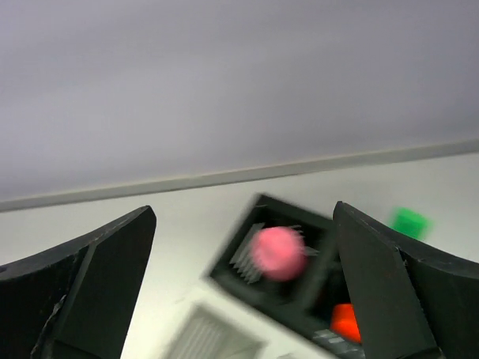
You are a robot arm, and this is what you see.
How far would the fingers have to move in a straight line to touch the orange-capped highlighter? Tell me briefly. Distance is 161 mm.
